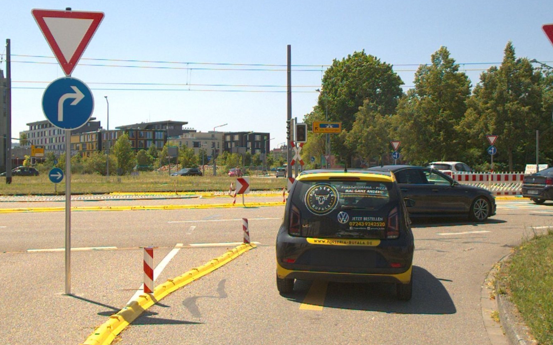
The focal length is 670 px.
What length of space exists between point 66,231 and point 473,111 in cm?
5564

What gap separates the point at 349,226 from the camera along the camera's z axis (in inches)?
298

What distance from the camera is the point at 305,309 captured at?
7.45m

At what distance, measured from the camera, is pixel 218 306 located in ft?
24.1

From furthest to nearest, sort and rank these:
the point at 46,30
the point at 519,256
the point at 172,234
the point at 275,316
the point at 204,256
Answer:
the point at 172,234 → the point at 204,256 → the point at 519,256 → the point at 46,30 → the point at 275,316

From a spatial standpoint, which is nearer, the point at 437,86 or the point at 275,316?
the point at 275,316

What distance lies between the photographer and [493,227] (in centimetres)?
1704

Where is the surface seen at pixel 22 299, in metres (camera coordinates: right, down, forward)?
(-2.90, 1.38, 7.52)

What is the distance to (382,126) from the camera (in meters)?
76.1

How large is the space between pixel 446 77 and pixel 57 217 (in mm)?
58236

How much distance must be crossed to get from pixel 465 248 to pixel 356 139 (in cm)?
6540

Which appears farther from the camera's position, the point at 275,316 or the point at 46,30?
the point at 46,30

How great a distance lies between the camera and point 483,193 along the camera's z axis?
29312 millimetres

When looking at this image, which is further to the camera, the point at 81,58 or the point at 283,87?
the point at 283,87

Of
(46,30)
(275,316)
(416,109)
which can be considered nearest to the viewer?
(275,316)

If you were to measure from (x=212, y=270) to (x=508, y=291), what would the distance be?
414 centimetres

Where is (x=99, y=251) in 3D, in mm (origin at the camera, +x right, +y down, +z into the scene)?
(-3102, 1329, 11619)

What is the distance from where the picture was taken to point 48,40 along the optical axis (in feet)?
27.1

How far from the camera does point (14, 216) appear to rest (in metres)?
18.1

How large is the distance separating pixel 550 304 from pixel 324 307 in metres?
2.30

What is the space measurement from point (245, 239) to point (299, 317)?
17.6 ft

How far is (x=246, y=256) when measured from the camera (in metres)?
11.3

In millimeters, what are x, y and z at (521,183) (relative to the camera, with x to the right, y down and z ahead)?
(8988, 396, 25092)
